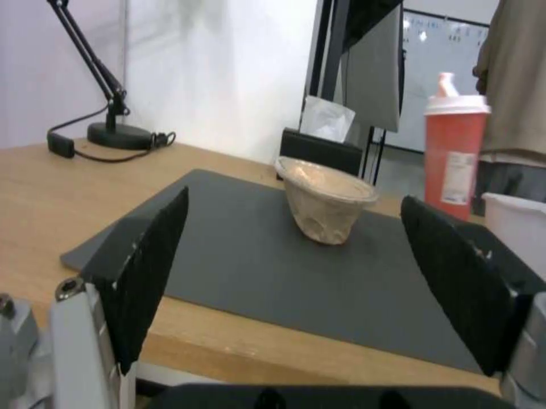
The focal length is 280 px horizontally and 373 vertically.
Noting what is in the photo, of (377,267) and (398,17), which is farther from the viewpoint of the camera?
(398,17)

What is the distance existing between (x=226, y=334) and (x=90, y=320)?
0.171m

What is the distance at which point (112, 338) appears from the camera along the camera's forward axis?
79 millimetres

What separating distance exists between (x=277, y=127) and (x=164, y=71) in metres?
0.352

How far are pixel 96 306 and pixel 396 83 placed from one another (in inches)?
71.42

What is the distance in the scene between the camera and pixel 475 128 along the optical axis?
40.6cm

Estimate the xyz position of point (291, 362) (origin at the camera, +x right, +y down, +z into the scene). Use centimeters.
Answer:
(1.7, 9.2, 21.7)

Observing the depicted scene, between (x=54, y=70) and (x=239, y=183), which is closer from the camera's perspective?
(x=239, y=183)

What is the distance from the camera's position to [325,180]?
487 mm

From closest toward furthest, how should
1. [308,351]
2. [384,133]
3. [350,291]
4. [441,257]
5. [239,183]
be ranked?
[441,257]
[308,351]
[350,291]
[239,183]
[384,133]

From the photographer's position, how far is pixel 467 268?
89 mm

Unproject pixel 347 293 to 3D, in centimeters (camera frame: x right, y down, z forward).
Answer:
(8.6, 7.2, 30.8)

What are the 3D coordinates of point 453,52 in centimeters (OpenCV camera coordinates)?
(157.8, -100.5, 234.3)

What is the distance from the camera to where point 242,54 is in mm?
780

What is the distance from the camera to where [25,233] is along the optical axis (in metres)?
0.282

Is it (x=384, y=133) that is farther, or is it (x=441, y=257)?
(x=384, y=133)

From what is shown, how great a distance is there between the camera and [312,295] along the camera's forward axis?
29.1cm

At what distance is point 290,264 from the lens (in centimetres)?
33.6

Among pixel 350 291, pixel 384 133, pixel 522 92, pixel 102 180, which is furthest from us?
pixel 384 133

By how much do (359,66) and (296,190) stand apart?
5.408 feet

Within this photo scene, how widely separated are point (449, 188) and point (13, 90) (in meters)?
1.138

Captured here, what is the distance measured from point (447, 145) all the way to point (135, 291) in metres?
0.480

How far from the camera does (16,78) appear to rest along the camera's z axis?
2.643 ft
